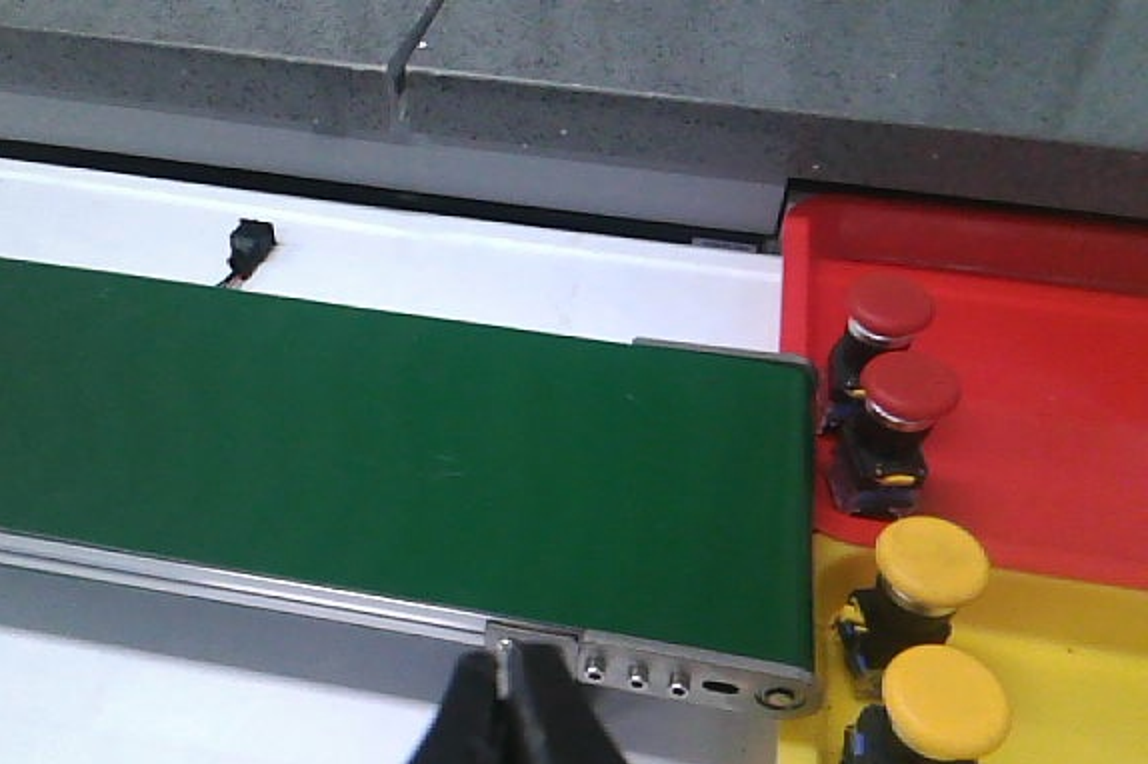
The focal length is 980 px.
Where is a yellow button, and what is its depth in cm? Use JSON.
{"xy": [945, 701], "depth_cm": 30.3}
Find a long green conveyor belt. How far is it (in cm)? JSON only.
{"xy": [523, 479], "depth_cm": 37.9}
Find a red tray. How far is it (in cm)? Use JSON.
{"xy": [1039, 461], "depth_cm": 46.8}
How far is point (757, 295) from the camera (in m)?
0.559
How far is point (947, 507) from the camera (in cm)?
44.9
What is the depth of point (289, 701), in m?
0.393
